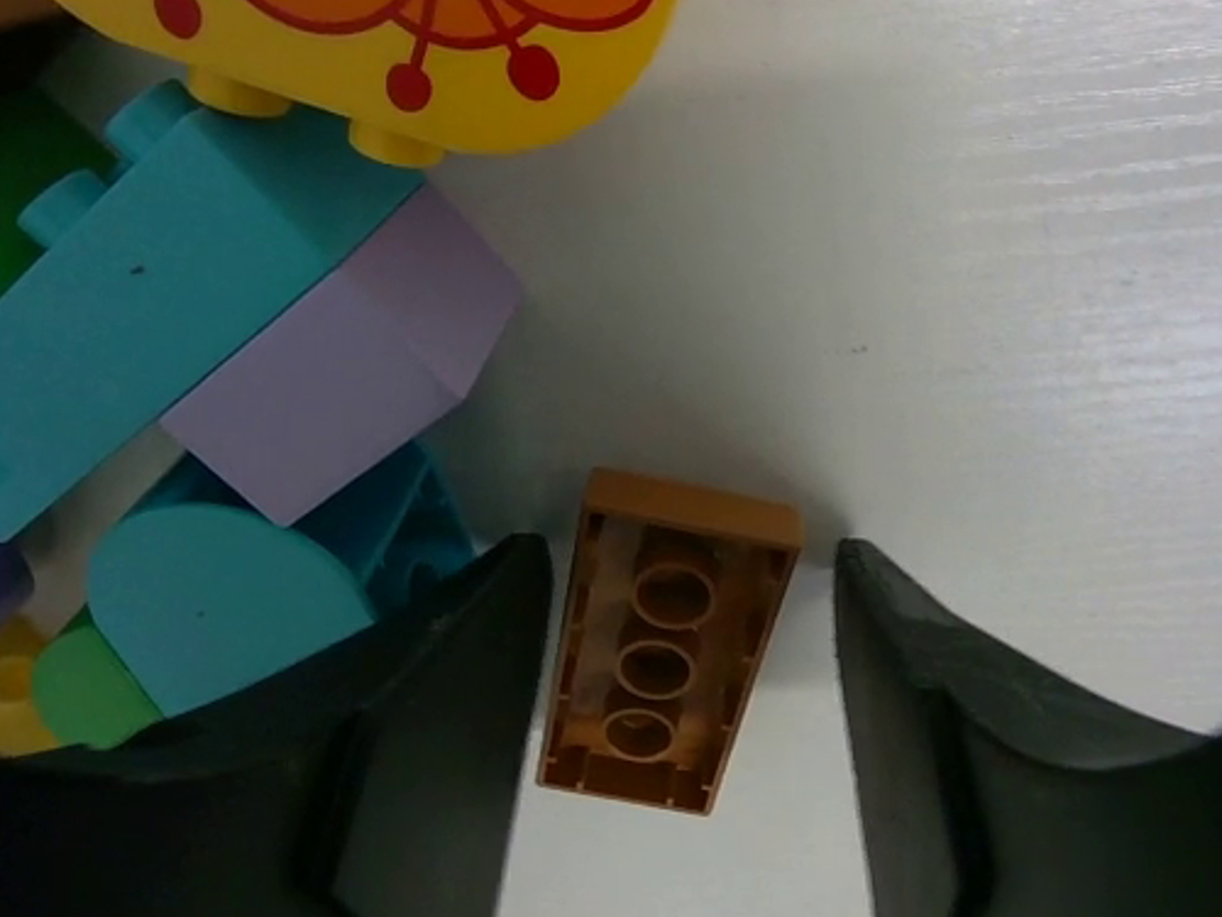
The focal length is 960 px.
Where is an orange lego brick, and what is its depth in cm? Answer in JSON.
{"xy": [680, 573], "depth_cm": 14.8}
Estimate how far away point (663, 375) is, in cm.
13.9
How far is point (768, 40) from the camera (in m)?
0.114
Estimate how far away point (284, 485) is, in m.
0.112
